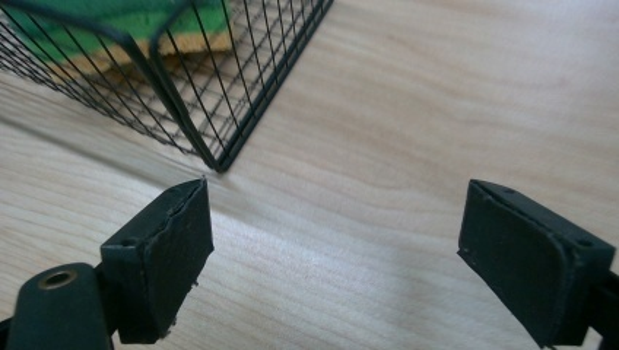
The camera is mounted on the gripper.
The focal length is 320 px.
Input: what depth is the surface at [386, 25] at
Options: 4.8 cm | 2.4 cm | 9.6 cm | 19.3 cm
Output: 19.3 cm
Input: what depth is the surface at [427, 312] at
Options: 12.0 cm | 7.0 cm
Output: 12.0 cm
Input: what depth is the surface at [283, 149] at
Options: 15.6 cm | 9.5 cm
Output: 15.6 cm
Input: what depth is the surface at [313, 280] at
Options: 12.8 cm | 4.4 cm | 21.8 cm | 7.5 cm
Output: 12.8 cm
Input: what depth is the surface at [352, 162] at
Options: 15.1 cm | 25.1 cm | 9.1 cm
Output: 15.1 cm
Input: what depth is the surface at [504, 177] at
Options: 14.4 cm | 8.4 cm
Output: 14.4 cm
